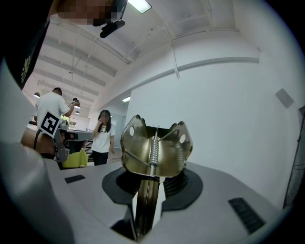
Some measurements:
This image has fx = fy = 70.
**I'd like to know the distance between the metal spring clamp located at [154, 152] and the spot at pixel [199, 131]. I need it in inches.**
Approximately 26.5 inches.

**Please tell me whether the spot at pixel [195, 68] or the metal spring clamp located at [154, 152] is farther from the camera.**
The spot at pixel [195, 68].

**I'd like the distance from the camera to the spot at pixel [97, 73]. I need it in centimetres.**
Approximately 269.9 centimetres.

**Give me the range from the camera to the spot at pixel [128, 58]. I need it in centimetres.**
Approximately 176.1 centimetres.

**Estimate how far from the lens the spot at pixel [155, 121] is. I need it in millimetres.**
Approximately 943 millimetres.

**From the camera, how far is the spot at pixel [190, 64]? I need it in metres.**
Approximately 0.744 metres.

